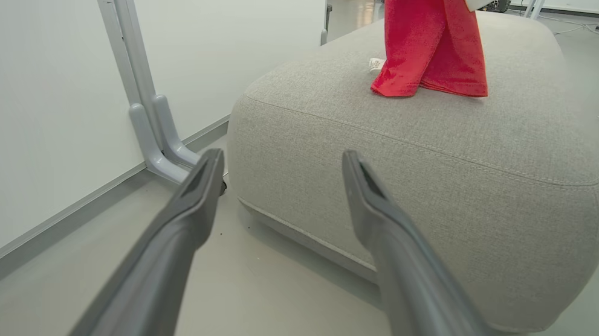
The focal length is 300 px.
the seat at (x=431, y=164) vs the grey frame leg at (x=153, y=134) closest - the seat
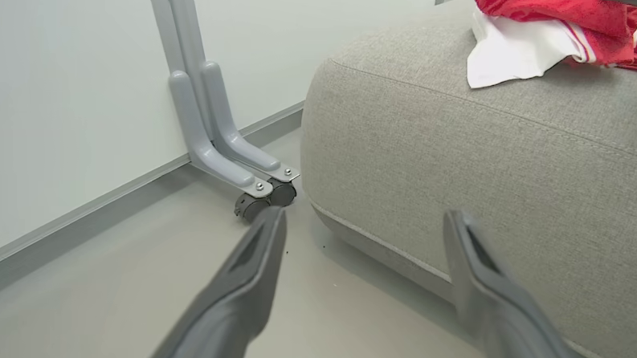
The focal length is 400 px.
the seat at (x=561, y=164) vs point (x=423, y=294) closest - the seat at (x=561, y=164)
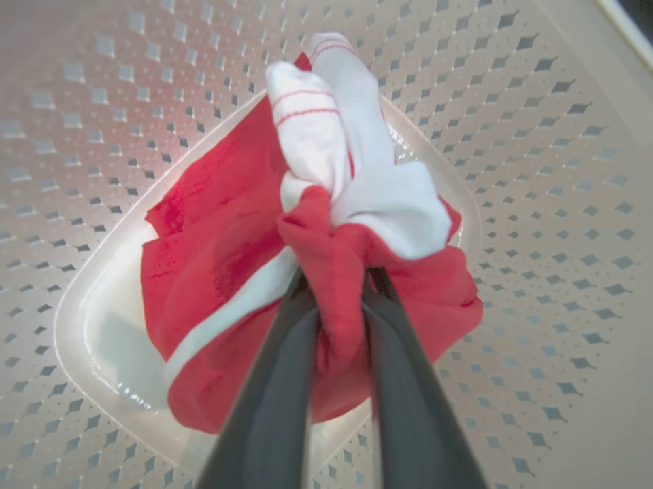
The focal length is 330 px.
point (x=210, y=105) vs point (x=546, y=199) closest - point (x=210, y=105)
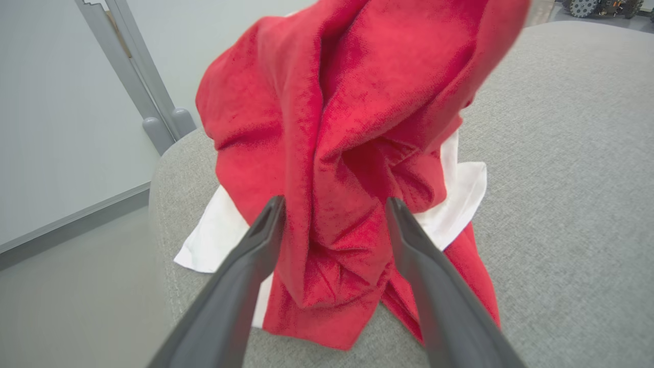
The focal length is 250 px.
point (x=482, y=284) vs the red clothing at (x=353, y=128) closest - the red clothing at (x=353, y=128)
